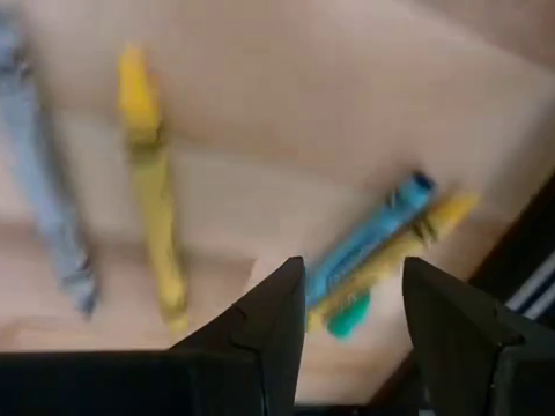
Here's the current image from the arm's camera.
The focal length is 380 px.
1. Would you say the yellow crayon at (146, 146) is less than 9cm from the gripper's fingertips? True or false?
True.
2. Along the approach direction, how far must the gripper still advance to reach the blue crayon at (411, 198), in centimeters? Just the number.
1.6
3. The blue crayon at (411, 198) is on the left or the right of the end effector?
right
